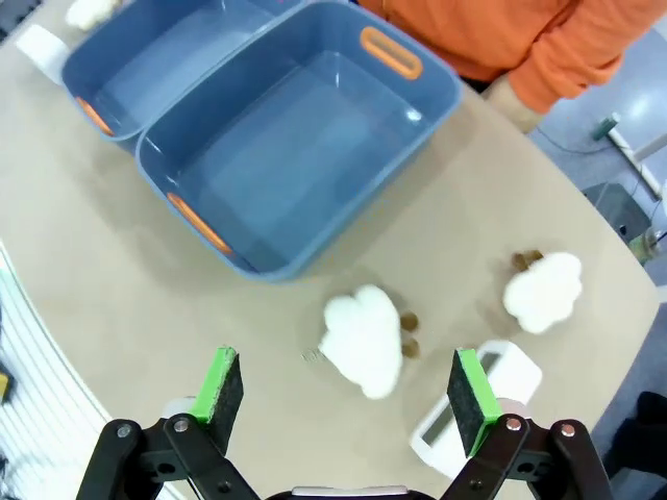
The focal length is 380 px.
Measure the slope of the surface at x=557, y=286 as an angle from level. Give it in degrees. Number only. 7
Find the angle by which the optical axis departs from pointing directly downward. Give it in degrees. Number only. 12
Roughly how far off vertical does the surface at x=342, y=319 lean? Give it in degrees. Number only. 68
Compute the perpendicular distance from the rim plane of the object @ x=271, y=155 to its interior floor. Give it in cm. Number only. 8.6
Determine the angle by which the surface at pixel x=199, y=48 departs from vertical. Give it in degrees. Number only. 88
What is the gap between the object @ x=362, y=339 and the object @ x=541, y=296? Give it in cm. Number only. 11.8
